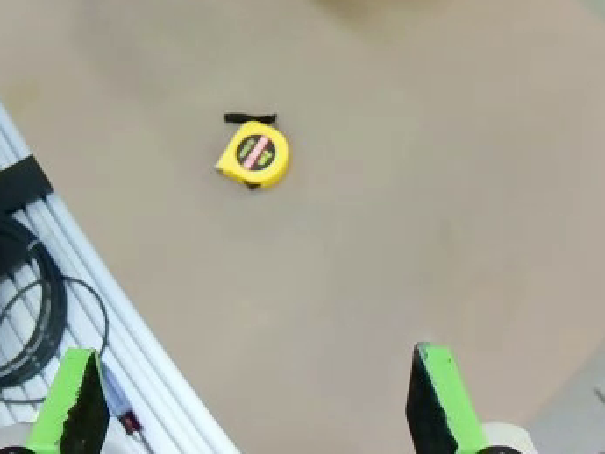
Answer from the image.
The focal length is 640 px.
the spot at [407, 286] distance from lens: 22.6 inches.
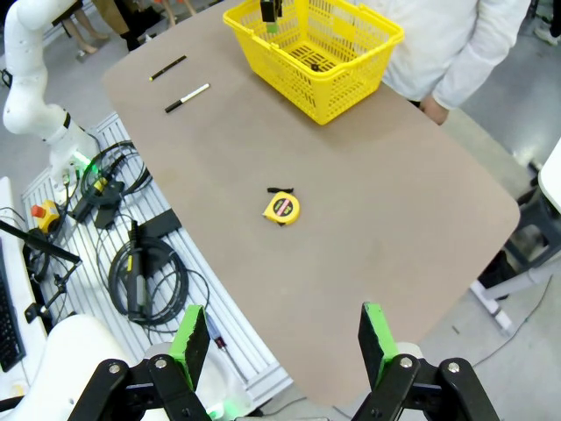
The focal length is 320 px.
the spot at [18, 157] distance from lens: 89.5 inches.
